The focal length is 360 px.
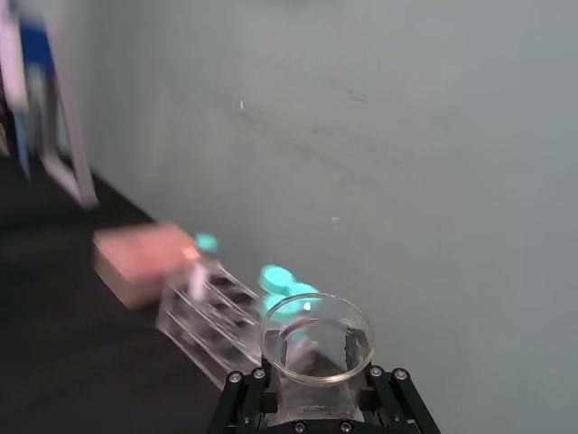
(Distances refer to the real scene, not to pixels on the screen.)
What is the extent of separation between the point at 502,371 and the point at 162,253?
583 mm

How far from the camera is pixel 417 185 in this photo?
0.626 metres

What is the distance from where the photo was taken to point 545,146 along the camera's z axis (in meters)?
0.511

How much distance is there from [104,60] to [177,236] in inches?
37.57

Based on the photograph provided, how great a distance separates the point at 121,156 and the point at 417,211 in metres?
0.992

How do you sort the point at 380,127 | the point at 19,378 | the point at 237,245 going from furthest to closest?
the point at 237,245, the point at 380,127, the point at 19,378

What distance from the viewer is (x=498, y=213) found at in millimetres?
560

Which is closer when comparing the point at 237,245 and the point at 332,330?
the point at 332,330

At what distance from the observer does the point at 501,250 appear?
566 mm

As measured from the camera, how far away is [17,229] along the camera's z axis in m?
0.505

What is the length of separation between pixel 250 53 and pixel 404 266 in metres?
0.564

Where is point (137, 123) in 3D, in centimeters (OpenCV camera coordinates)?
(-46.9, -29.4, 110.2)

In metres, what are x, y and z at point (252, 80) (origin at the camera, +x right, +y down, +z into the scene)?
(-0.081, -0.310, 0.803)

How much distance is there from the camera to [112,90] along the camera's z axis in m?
1.159

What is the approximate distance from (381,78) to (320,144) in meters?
0.170

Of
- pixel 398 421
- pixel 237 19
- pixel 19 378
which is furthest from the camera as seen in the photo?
pixel 237 19

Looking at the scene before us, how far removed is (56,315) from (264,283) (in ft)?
0.792

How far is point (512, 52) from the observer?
51.6 cm

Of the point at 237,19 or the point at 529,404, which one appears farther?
the point at 237,19

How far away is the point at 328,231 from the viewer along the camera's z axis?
752 millimetres

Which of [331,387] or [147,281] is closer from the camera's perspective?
[331,387]

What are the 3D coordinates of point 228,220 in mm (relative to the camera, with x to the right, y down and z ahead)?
(-157, 6, 929)

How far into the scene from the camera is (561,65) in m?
0.488
